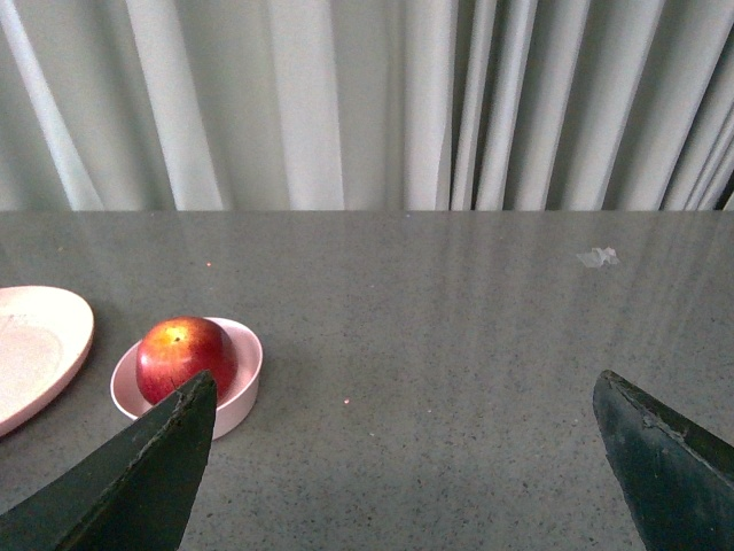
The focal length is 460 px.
For the fingertips to be even with the bowl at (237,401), the arm must advance 7.4in.
For the fingertips to be even with the apple, the arm must advance 7.9in.
Centering the claw on the bowl means moving it 4.4in left and 7.6in down.
Lining my fingers up with the apple takes a sideways move of 5.8in left.
